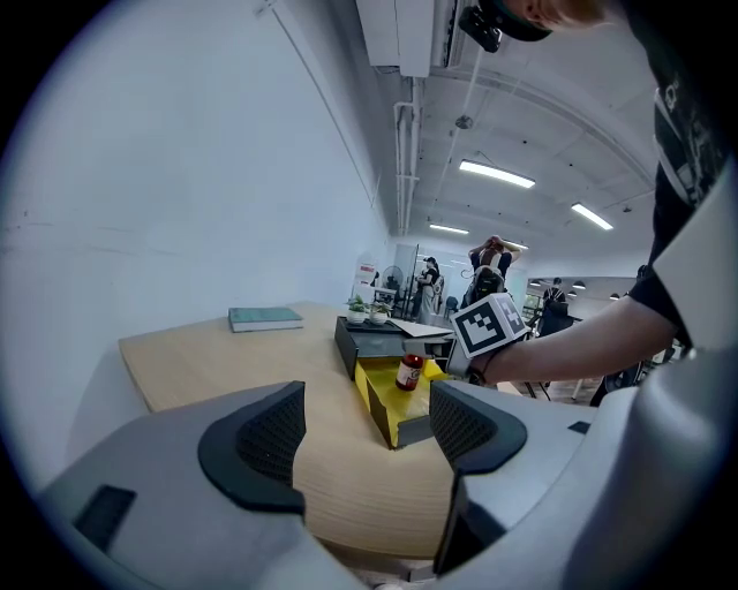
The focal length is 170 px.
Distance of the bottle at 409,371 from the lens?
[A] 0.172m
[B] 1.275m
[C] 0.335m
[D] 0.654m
C
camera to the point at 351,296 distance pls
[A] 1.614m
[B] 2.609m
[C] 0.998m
B
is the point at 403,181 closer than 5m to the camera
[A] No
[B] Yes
B
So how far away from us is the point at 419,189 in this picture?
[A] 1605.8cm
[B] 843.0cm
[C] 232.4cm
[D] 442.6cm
D
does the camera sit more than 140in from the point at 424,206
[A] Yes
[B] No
A
